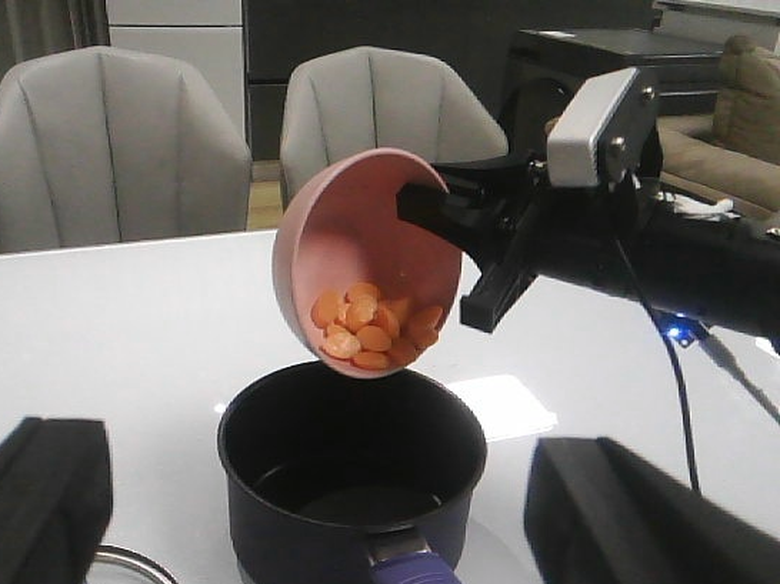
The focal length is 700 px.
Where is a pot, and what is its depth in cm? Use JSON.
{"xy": [353, 474], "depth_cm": 53.0}
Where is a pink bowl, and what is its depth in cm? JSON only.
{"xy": [343, 236], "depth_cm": 43.1}
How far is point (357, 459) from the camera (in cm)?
53.9
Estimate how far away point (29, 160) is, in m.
1.206
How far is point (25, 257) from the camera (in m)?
0.859
